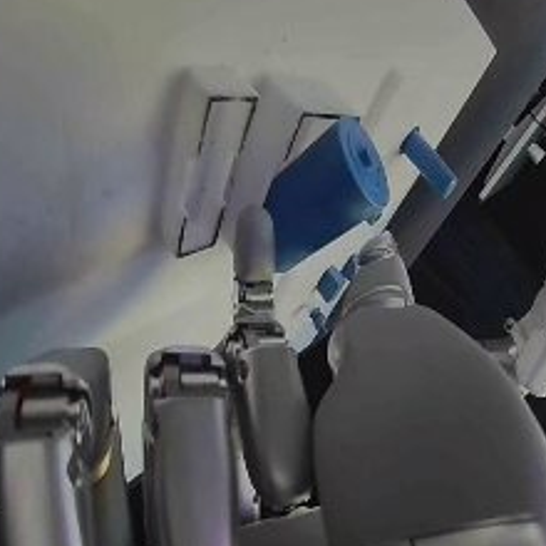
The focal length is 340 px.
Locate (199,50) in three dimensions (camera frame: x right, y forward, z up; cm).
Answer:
(-2.2, 8.9, 5.2)

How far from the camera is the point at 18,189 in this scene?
0.249 ft

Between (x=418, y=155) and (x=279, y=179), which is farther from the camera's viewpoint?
(x=418, y=155)

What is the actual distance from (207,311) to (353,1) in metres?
0.147

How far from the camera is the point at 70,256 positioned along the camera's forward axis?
102 millimetres

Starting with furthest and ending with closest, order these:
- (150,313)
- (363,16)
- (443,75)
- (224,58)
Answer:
(443,75) → (150,313) → (363,16) → (224,58)

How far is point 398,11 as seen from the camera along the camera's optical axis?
12.7 cm

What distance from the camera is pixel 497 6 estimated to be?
180 millimetres

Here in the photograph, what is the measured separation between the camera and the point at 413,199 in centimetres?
37.3

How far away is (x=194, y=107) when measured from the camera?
0.302ft

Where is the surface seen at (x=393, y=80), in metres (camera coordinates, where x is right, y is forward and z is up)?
(0.062, 0.161, 0.084)

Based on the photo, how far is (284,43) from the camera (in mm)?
106

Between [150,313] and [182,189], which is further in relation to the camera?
[150,313]

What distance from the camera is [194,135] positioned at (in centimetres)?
9.6

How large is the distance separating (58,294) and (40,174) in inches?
1.65

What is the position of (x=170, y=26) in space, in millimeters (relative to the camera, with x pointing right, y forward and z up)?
(-28, 79, 52)

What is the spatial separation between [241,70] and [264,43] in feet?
0.034

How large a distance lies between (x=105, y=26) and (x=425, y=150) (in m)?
0.194

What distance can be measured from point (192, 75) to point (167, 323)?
11.0 cm

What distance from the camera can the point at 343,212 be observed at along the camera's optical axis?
0.110 meters

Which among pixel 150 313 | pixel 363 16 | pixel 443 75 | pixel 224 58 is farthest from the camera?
pixel 443 75

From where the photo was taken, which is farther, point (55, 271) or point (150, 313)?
point (150, 313)

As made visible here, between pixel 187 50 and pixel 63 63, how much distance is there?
0.112 ft
